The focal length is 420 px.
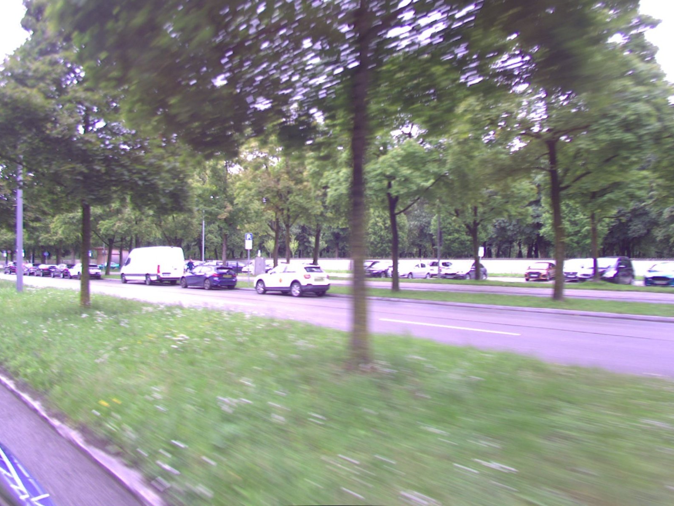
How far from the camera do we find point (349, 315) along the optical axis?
11890 mm

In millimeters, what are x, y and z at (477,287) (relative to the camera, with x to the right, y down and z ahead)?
(7432, 1773, 22266)

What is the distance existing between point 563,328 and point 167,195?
31.7 ft

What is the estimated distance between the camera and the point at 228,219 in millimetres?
28011

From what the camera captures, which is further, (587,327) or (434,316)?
(434,316)

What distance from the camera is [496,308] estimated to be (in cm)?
1504

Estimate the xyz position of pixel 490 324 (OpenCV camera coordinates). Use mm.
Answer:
(3784, 1705, 10331)

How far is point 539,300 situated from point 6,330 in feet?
51.3

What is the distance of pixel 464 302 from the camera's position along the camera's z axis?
16.3m

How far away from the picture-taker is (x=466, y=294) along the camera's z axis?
18.2 meters

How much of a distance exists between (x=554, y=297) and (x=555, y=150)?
5294mm

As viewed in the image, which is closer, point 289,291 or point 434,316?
point 434,316

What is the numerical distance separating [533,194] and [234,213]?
18.6 m

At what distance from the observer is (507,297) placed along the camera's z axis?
16.8m

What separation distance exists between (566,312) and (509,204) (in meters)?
10.2

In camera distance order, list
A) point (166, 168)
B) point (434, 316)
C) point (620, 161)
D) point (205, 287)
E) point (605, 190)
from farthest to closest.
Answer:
point (205, 287), point (605, 190), point (620, 161), point (434, 316), point (166, 168)

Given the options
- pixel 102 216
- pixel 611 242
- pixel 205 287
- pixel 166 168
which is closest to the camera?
pixel 166 168

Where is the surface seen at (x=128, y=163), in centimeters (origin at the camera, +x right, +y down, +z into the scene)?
(-429, -179, 866)

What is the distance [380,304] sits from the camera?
55.1 ft

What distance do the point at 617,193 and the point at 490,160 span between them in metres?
9.88

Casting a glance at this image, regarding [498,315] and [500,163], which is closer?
[498,315]

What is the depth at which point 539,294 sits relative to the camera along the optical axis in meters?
16.6

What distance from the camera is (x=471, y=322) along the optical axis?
10529 mm
